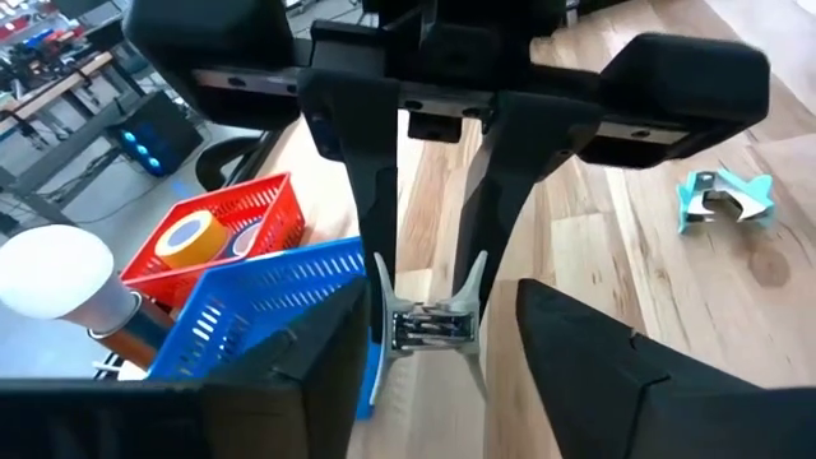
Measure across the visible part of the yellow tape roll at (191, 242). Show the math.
Physical size ≈ 5.9 cm
Edge pixels: (169, 265), (215, 219)
Apparent size = √((215 - 169)² + (265 - 219)²) = 65 px
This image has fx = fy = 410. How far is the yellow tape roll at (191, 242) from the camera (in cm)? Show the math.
Depth = focal length · physical size / apparent size = 410 · 5.9 / 65 = 37.2 cm
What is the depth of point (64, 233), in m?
0.253
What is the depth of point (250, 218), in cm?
44.0
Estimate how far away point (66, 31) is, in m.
3.181
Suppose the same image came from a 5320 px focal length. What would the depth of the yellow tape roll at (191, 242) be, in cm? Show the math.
Depth = focal length · physical size / apparent size = 5320 · 5.9 / 65 = 482.9 cm
